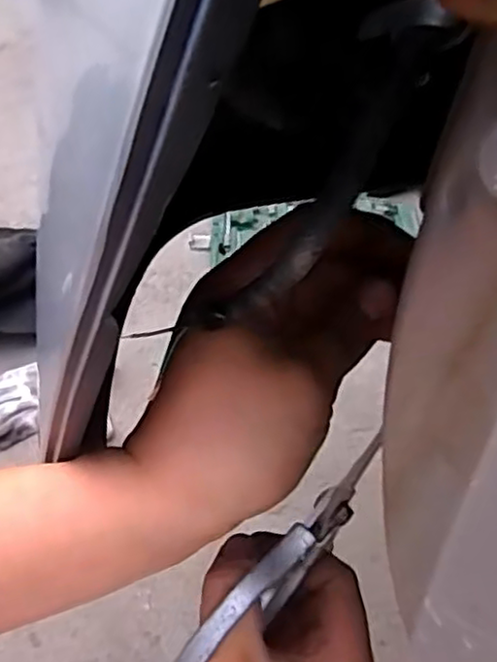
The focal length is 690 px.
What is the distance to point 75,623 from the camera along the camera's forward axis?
608mm

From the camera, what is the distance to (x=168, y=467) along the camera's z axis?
0.843ft

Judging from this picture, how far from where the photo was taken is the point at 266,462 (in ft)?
0.842

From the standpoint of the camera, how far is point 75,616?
0.612 meters

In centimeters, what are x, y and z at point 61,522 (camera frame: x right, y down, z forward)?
(-7.1, 7.3, 24.9)

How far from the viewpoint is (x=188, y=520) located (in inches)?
10.00

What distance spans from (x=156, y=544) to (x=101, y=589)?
0.038 meters

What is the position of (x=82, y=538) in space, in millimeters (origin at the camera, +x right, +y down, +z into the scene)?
(-63, 79, 250)

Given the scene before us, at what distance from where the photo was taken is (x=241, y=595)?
28.7cm

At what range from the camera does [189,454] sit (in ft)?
0.842

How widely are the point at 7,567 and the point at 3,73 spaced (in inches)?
51.60

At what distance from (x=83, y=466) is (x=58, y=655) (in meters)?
0.423

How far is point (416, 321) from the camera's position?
0.170m

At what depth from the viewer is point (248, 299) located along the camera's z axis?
0.236 m

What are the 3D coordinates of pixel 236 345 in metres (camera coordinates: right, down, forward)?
(-0.005, 0.006, 0.266)

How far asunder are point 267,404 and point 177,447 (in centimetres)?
3.8
